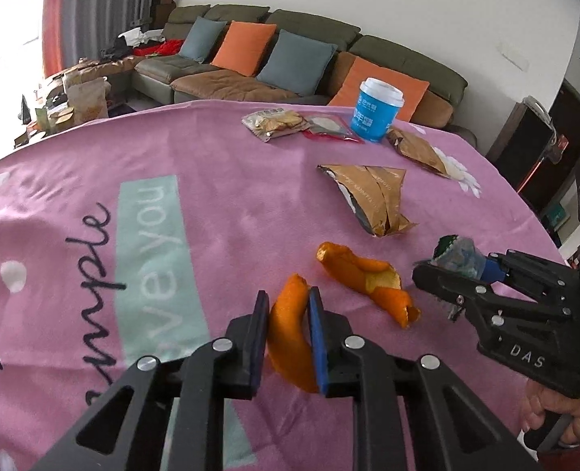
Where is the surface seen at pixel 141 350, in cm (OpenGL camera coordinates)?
(-7.8, -6.1, -10.4)

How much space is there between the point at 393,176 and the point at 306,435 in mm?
205

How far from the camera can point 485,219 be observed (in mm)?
276

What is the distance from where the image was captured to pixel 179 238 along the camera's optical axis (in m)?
0.155

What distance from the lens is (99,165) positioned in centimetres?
17.8

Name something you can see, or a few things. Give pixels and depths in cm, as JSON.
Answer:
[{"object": "peels", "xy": [366, 278], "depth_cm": 15.3}]

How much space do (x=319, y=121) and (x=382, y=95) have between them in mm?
91

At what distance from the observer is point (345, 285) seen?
6.10 inches

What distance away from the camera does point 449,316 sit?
0.132m

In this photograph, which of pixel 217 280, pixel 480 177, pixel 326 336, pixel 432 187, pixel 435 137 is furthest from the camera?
pixel 435 137

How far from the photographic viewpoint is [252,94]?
113.5 cm

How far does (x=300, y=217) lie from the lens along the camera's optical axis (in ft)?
0.629

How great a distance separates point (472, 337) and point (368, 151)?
242 mm

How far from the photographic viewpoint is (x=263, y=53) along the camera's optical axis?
1309mm

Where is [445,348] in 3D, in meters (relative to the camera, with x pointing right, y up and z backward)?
(0.113, -0.083, -0.142)

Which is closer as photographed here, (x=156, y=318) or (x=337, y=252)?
(x=156, y=318)

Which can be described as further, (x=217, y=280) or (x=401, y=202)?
(x=401, y=202)

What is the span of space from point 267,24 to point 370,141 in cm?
157.4
